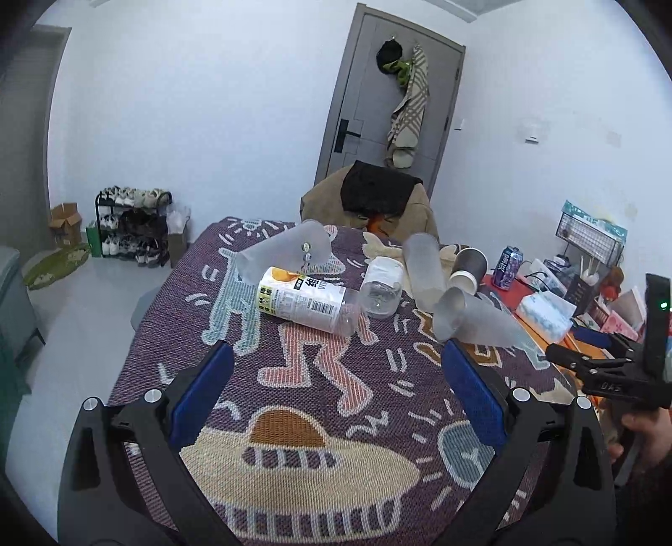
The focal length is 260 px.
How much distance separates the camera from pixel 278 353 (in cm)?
28.7

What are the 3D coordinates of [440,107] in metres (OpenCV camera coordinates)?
(0.781, -1.202, 1.535)

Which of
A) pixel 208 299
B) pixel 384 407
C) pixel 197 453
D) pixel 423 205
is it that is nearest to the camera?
pixel 197 453

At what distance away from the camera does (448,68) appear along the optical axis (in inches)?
53.93

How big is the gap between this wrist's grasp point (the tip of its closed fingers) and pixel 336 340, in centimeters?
20.7

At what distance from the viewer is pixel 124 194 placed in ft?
4.237

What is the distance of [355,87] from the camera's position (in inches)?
55.63

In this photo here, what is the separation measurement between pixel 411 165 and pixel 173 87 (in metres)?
1.832

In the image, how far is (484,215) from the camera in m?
1.301

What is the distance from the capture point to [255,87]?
1319mm

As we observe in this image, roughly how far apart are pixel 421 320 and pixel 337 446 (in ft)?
0.857

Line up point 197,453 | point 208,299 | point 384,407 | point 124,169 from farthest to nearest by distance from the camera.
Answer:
point 124,169, point 208,299, point 384,407, point 197,453

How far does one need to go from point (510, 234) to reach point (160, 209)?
215.2 centimetres

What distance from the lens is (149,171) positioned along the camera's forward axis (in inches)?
55.99

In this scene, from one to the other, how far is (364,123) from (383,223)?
37.06 inches

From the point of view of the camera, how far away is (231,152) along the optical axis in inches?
59.46

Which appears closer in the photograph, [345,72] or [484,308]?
[484,308]

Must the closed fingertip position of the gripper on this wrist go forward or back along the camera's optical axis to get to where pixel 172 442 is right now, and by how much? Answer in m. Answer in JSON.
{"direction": "back", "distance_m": 0.079}

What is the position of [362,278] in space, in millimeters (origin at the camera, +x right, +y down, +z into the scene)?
(50, 18, 494)

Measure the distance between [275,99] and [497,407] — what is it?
1.812m

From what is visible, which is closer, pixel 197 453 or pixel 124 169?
pixel 197 453

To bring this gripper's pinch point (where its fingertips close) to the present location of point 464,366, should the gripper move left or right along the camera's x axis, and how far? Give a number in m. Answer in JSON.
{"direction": "right", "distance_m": 0.052}

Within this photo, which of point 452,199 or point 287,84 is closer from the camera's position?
point 287,84

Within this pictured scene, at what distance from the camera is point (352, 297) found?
1.063 ft

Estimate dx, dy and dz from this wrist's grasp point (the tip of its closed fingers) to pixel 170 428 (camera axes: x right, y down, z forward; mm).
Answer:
(-49, 13, -76)

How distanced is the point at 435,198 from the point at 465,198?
0.355m

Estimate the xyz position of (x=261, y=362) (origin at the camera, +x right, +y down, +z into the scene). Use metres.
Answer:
(-0.084, 0.105, 0.270)
